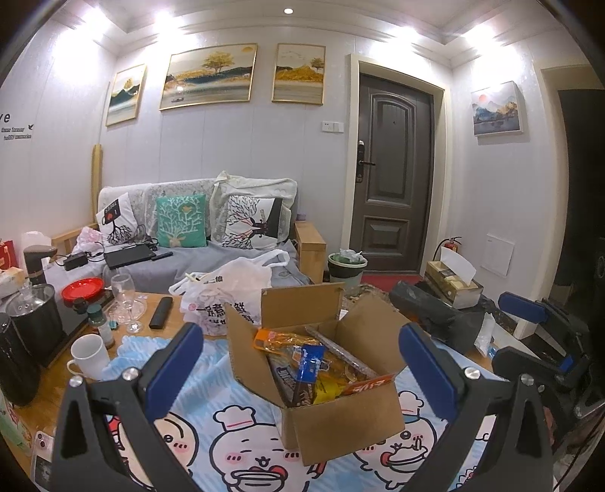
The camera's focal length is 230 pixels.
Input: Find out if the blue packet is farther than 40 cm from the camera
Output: No.
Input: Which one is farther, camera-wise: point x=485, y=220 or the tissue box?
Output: Point x=485, y=220.
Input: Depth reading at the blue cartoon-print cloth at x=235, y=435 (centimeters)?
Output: Roughly 25.1 cm.
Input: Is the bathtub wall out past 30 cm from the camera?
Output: Can't see any bathtub wall.
